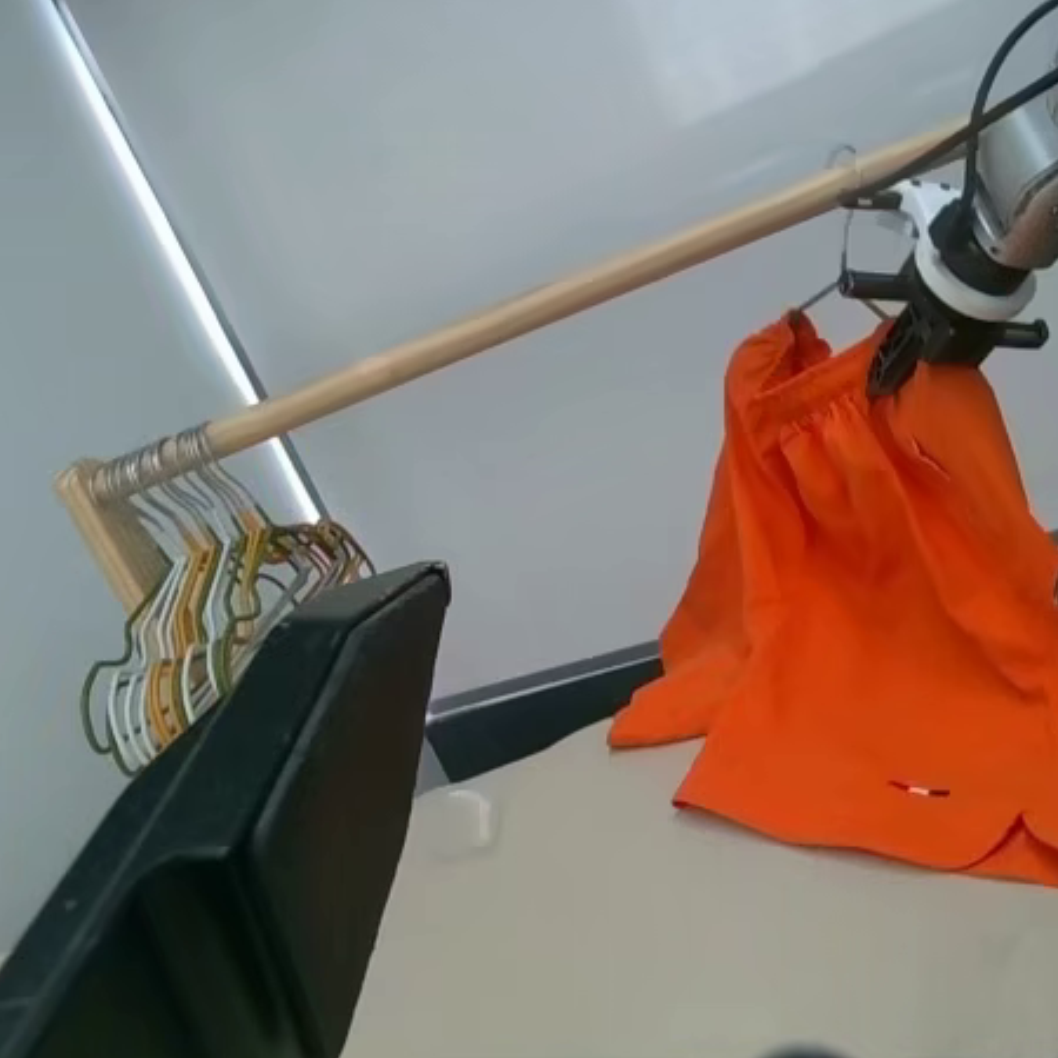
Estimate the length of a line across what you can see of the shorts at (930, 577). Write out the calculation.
True size ≈ 26.9 cm
Edge pixels: (842, 848), (992, 387)
Size in the image = √((992 - 842)² + (848 - 387)²) = 485 px
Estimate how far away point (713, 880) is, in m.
0.490
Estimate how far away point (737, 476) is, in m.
0.645
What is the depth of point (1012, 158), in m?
0.414
